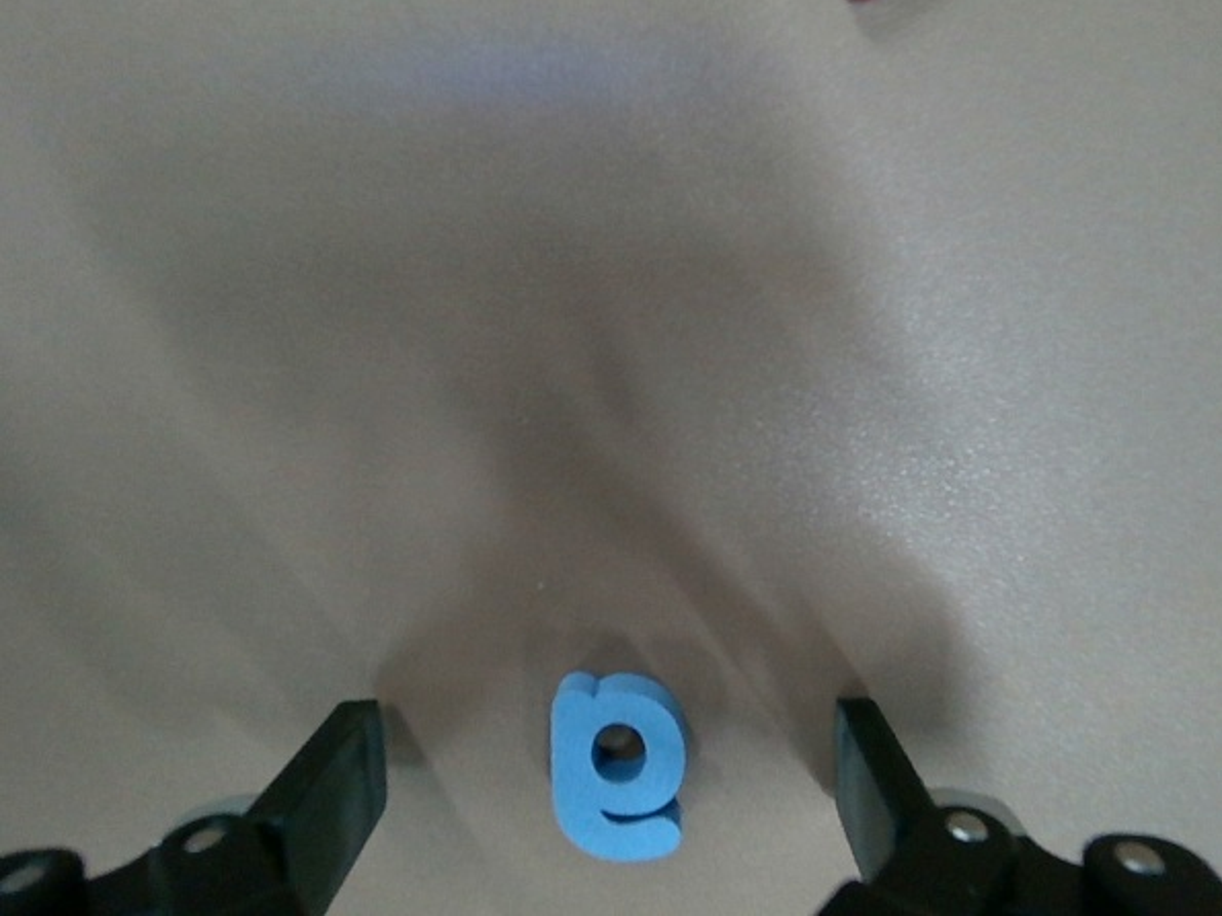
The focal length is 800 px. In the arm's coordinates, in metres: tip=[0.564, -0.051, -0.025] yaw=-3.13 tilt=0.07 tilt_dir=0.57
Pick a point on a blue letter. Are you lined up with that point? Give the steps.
Blue letter: at (619, 812)
Where the gripper would land: (609, 715)
Gap right in the image ~ 0.005 m
Gap up in the image ~ -0.003 m
Image right, in the arm's axes = (cos(yaw), sin(yaw)) = (cos(-3.13), sin(-3.13)) = (-1.000, -0.012)
Image up, in the arm's axes = (-sin(yaw), cos(yaw)) = (0.012, -1.000)
Move = gap right * image right + gap up * image up = 0.005 * (-1.000, -0.012) + (-0.003) * (0.012, -1.000) = (-0.005, 0.003) m
New position = tip + move = (0.564, -0.051) + (-0.005, 0.003) = (0.559, -0.048) m
Length of the move = sqrt((-0.005)**2 + 0.003**2) = 0.006 m
Lined up (within 0.02 m)? 0.006 < 0.02, so yes
